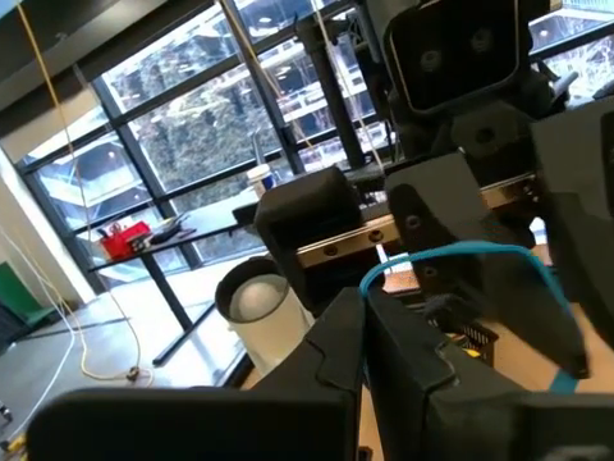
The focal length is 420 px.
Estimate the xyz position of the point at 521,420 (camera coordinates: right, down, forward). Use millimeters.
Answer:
(19, 17, 35)

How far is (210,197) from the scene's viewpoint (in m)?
3.95

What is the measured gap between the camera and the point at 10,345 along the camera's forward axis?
13.904 feet

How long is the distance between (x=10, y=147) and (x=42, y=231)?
91.5 cm

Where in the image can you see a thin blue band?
[471,246]

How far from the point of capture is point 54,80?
390.7 centimetres

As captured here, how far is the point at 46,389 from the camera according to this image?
315.6 centimetres

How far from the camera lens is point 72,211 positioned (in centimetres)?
461.5

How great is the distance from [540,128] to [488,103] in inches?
1.26

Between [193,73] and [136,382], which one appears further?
[193,73]

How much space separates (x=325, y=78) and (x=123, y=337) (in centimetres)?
321.9

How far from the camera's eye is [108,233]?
2.71 meters

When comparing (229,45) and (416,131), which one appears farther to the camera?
(229,45)

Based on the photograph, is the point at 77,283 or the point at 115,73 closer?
the point at 115,73

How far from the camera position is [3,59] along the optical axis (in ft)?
12.82

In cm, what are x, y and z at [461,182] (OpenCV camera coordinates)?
(5.3, -1.6, 14.0)

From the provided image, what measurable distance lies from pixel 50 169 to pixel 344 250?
5.13 metres

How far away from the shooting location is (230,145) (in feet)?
11.96
